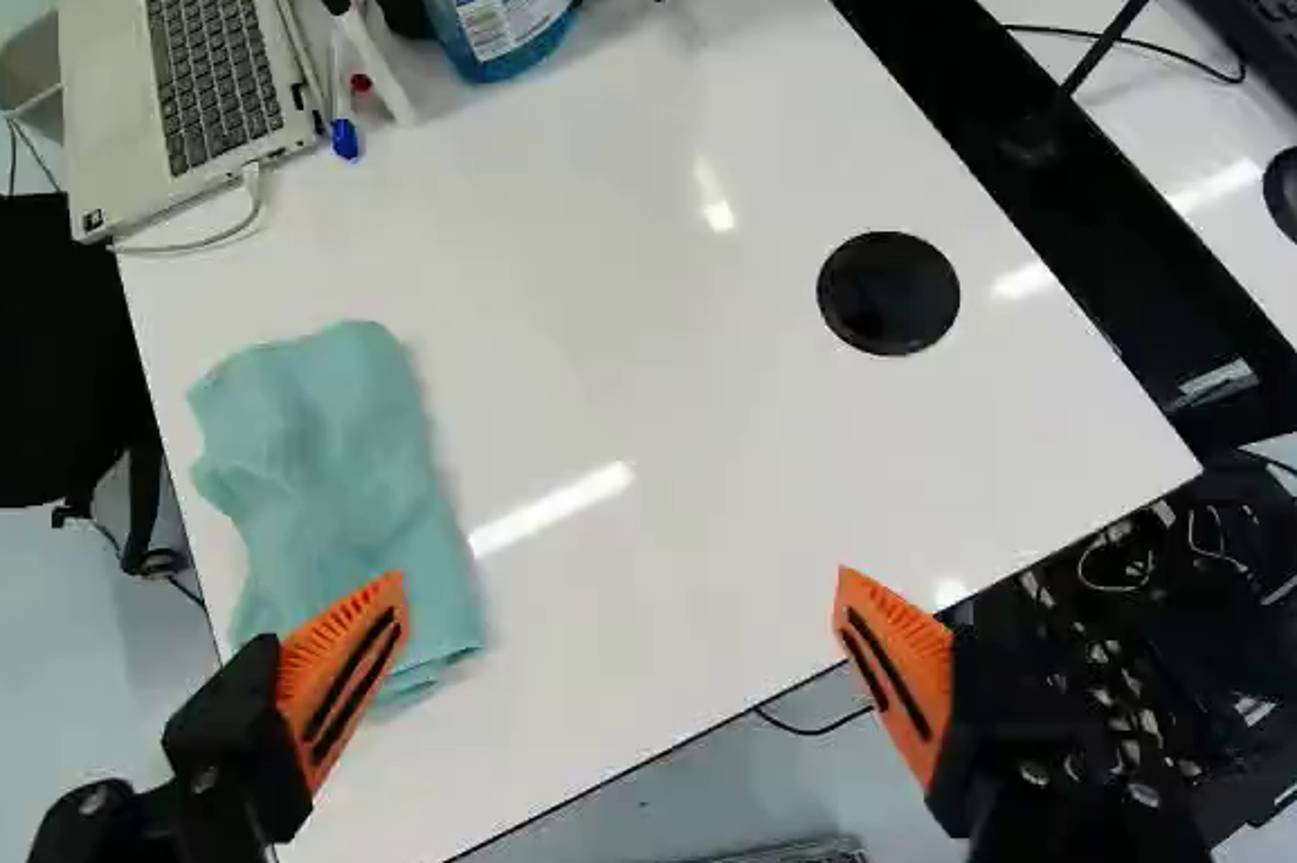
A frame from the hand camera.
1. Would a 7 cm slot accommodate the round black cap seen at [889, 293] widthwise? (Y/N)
N
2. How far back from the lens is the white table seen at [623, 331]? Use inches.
The depth is 14.2 in.
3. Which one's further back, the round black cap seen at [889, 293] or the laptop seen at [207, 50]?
The laptop is the more distant one.
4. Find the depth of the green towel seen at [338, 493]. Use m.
The green towel seen at [338, 493] sits about 0.321 m away.
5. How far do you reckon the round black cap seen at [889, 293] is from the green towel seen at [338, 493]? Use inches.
Just about 14.4 in.
